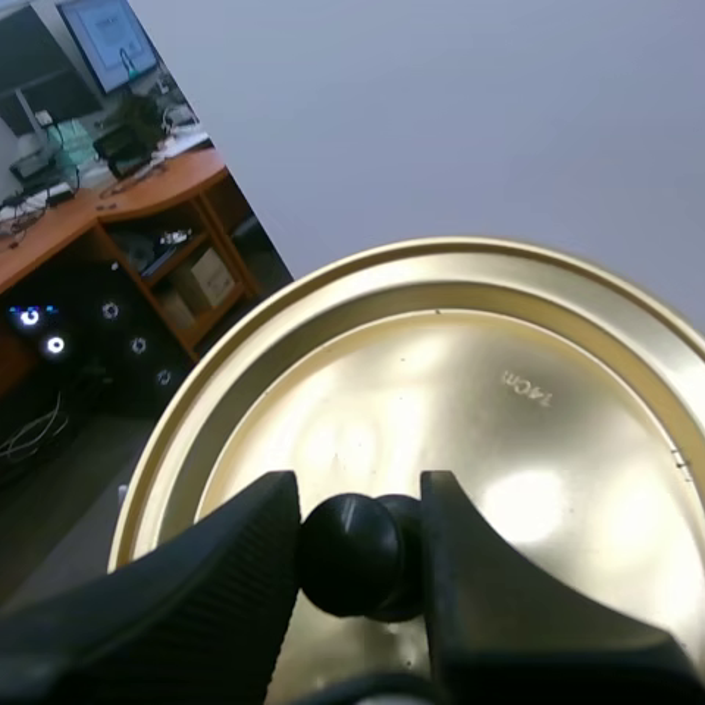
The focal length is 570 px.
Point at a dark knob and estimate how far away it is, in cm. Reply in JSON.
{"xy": [357, 542], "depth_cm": 11.0}
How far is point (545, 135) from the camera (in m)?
0.381
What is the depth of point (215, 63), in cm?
42.9
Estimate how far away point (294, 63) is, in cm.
40.5
